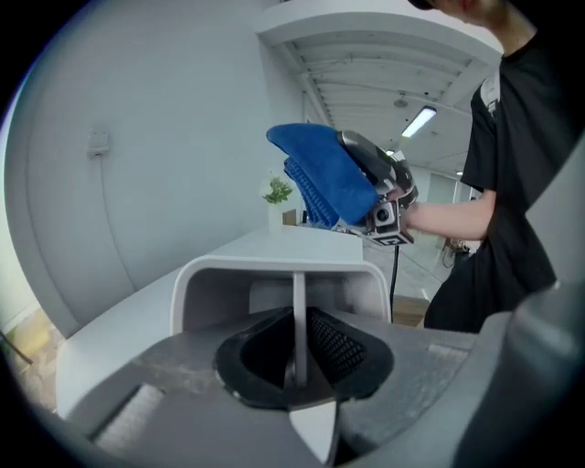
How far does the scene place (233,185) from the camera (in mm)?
771

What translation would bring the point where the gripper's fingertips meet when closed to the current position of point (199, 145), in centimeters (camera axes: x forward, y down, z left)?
(39.5, -49.7, 47.3)

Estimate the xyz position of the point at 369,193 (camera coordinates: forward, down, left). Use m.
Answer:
(0.143, -0.052, -0.083)

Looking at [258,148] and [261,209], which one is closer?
[258,148]

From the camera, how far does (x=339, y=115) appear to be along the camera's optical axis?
2.084 m

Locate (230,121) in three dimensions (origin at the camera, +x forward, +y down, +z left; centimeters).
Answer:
(60.9, -67.9, 38.3)

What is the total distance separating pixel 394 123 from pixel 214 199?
326.8cm

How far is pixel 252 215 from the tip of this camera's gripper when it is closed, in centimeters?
97.8

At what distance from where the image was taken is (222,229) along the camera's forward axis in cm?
76.3

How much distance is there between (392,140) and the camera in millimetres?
2483

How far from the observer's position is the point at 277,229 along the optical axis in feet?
2.436

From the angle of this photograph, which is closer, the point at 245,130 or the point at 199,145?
the point at 199,145

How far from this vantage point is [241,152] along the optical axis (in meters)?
0.758

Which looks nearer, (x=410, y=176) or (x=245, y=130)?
(x=410, y=176)

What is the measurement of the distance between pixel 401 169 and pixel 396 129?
3362 mm

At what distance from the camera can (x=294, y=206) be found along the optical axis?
1.737 metres

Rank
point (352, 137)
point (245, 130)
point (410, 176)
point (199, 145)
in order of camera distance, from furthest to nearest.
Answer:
point (245, 130) → point (199, 145) → point (410, 176) → point (352, 137)

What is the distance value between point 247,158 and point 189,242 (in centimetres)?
63.7

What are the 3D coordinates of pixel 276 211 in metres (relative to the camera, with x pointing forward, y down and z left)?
(0.662, -0.132, 0.101)

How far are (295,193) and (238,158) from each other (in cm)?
102.7

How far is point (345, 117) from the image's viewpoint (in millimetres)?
2115

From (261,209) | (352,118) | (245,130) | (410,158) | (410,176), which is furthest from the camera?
(410,158)

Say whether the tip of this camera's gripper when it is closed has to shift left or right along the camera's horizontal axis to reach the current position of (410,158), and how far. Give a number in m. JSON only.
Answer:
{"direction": "right", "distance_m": 3.485}

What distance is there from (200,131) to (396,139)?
3.788 meters

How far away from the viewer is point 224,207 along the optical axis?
745mm

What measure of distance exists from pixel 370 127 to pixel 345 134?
3426 millimetres
